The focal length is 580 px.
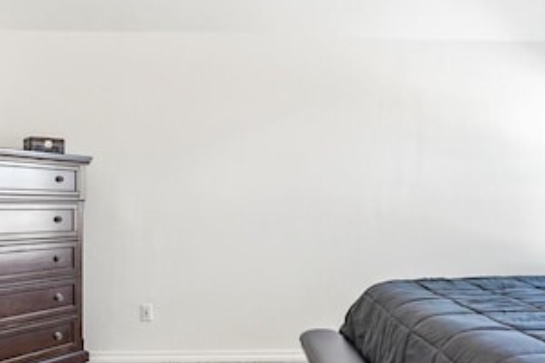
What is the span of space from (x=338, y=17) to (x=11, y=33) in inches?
89.4

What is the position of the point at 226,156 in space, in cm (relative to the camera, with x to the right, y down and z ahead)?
(-33, -17, 414)

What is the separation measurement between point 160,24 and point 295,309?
2229 mm

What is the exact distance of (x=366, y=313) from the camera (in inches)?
106

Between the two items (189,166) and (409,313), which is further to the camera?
(189,166)

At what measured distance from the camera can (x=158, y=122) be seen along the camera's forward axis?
13.5 ft

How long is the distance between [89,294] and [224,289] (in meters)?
0.95

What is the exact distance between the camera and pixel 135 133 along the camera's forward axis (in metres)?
4.10

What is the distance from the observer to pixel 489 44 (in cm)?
431

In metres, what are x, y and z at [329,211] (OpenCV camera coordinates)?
(0.41, 0.22, 4.19)

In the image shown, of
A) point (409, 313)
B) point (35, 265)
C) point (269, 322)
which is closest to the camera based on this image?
point (409, 313)

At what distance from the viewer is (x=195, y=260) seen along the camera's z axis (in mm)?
4087

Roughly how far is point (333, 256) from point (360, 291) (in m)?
0.32

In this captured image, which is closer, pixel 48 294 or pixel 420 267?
pixel 48 294

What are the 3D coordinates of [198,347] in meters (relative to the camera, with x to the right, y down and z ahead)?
(-0.53, 1.19, 4.05)

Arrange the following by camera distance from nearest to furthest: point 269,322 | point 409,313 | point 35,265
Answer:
1. point 409,313
2. point 35,265
3. point 269,322

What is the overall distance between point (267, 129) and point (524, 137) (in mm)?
1877

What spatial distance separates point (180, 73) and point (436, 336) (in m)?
2.86

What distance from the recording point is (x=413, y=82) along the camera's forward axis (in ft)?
14.0

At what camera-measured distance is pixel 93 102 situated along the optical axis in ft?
13.4

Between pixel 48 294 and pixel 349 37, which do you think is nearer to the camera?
pixel 48 294

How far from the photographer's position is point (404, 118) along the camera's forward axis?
14.0 feet

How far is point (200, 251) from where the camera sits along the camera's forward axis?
4095 millimetres
